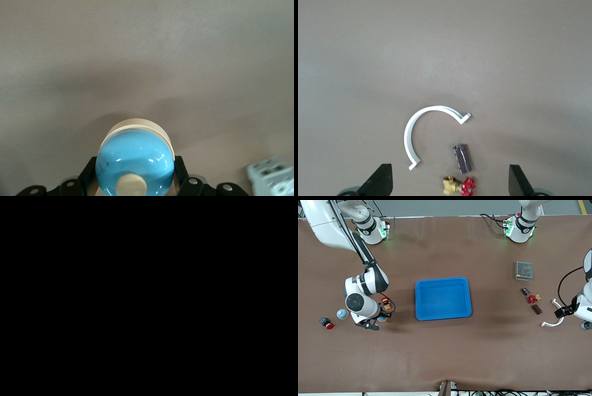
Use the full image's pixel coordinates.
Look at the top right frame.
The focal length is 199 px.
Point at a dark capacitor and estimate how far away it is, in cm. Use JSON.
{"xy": [462, 158], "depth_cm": 45.3}
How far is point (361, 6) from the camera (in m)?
0.504
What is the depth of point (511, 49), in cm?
43.8
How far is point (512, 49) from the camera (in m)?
0.438
